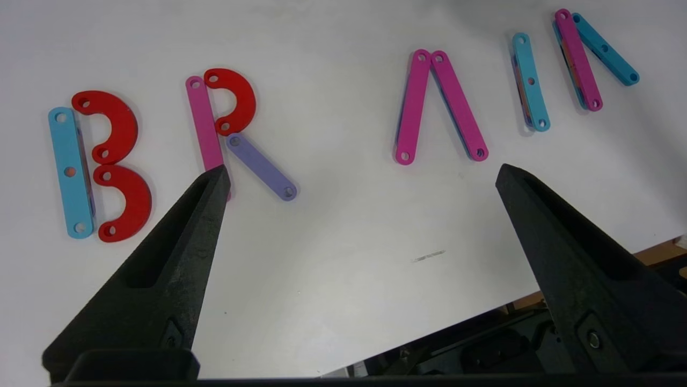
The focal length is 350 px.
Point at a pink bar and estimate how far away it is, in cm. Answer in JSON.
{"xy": [478, 152], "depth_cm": 37.9}
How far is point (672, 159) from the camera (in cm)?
42.4
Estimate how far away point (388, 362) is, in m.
0.443
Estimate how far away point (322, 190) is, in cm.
35.1
